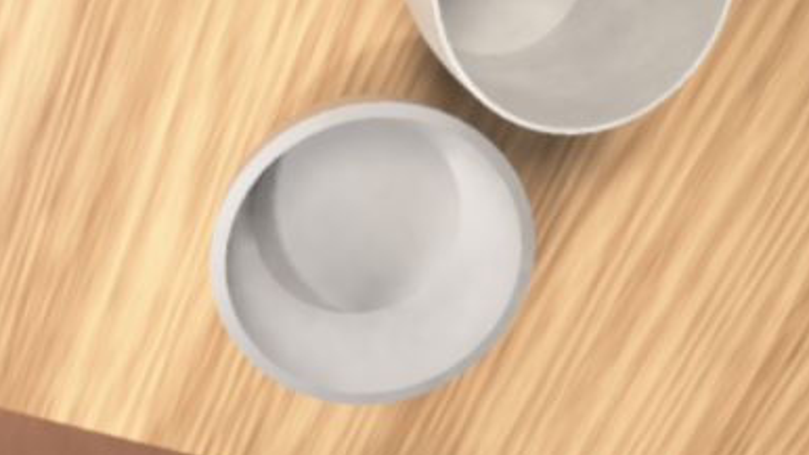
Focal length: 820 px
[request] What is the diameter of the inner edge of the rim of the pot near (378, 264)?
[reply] 96 mm.
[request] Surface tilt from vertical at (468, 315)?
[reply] 9 deg.
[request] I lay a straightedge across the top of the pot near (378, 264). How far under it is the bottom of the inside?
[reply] 41 mm.
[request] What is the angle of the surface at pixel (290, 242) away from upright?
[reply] 90 deg.
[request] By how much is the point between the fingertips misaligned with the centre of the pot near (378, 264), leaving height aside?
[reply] 27 mm.
